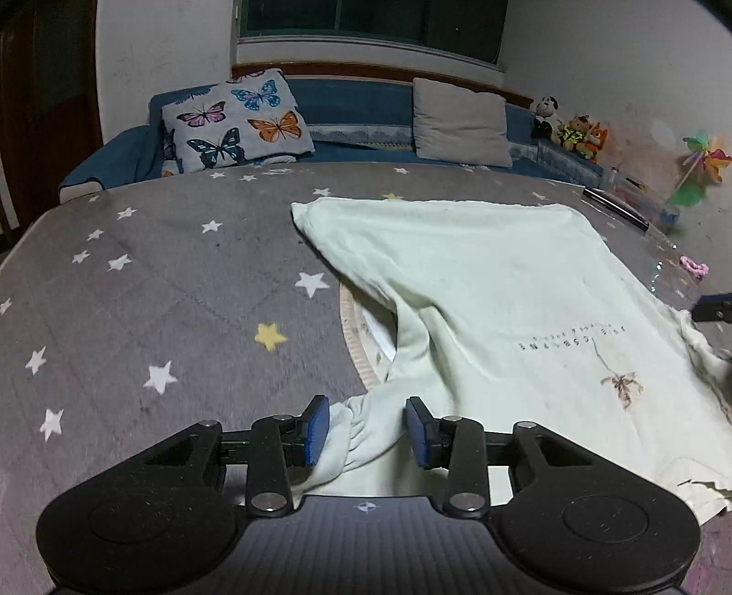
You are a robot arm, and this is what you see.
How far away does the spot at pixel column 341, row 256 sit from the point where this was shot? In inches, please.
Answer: 10.8 inches
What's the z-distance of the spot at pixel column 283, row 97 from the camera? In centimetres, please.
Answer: 124.8 centimetres
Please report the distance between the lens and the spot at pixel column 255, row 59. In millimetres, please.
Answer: 1638 millimetres
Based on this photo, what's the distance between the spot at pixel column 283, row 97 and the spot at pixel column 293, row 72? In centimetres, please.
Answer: 55.7 centimetres
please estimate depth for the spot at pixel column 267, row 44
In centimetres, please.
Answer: 159.0 centimetres
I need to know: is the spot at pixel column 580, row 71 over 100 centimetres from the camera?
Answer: Yes
